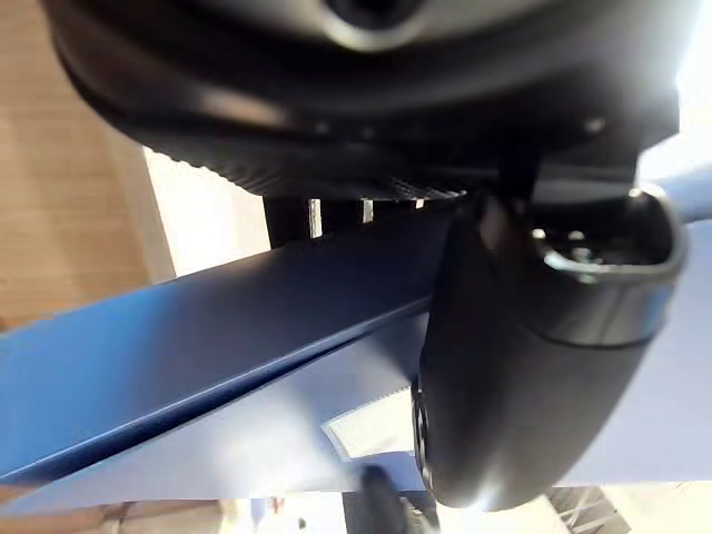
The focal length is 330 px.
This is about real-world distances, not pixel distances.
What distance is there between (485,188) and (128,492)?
11.4 cm

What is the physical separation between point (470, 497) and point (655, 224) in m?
0.064

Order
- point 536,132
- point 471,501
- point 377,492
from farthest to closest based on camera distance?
point 377,492 > point 471,501 > point 536,132

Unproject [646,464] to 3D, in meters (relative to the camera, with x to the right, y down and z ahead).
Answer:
(0.105, 0.068, 0.125)

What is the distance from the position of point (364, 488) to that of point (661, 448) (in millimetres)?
111

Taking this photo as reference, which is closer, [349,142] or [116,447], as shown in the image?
[349,142]

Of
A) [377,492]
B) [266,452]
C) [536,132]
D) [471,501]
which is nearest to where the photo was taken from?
[536,132]

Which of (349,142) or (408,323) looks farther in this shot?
(408,323)

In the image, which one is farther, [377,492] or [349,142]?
[377,492]

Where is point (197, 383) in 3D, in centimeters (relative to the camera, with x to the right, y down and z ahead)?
(-3.9, 2.2, 7.4)

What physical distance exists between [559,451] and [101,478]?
0.102 meters

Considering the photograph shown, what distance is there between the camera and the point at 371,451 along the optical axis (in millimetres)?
118

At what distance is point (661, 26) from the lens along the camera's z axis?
36mm

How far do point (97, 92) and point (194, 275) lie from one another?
0.050 meters

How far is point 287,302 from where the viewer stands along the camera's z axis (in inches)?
3.21

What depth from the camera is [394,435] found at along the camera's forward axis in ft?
0.366

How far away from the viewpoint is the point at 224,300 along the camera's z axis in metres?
0.084

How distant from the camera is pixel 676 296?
7.9 cm

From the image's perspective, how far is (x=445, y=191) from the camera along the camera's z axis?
0.202ft

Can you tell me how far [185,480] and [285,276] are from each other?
6.4 centimetres

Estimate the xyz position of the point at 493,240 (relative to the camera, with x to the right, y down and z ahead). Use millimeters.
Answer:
(17, -6, 46)

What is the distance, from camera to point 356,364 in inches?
3.21

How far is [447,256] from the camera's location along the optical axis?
0.059 m
